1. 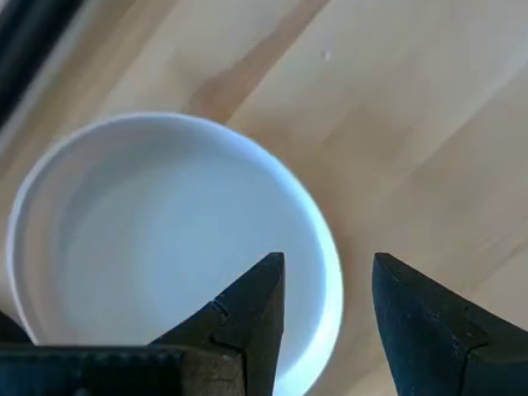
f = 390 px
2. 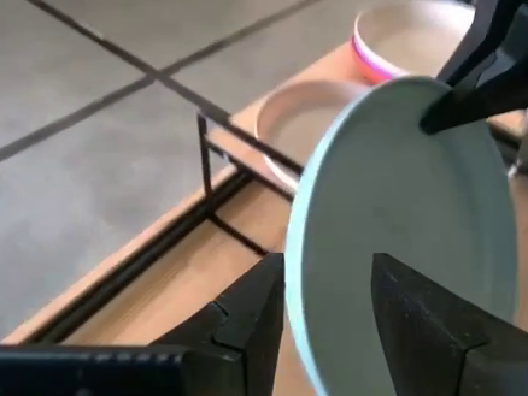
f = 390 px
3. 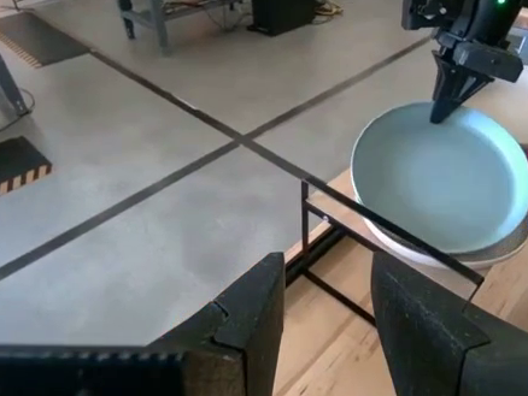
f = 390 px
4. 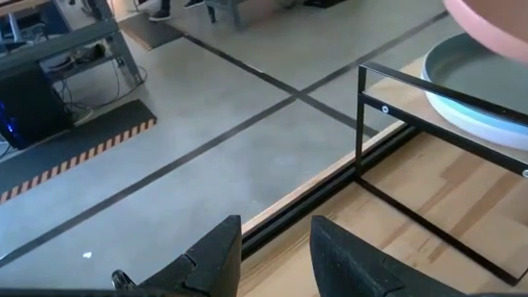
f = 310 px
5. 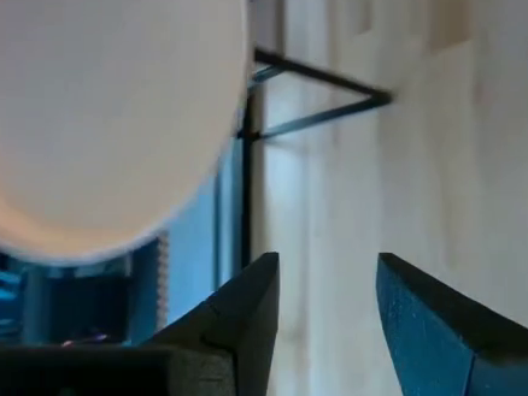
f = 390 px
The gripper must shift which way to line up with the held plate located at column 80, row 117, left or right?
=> Going by the photo, left.
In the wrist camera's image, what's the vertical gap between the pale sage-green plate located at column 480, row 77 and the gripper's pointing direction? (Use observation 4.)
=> Go 42 mm up.
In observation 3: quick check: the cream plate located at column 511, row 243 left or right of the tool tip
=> Right for the cream plate located at column 511, row 243.
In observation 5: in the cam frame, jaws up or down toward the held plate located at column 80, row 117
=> Looks like up.
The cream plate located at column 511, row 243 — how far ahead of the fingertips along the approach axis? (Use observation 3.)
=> It's 252 mm.
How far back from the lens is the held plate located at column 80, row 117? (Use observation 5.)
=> About 189 mm.
